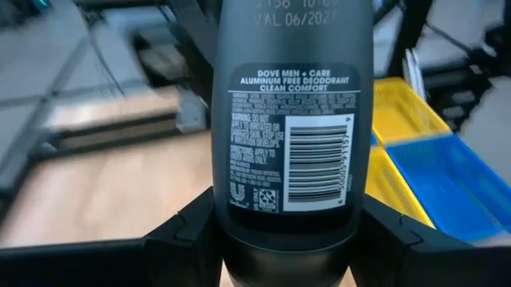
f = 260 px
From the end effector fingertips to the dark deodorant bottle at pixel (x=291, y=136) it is 0.050 m.
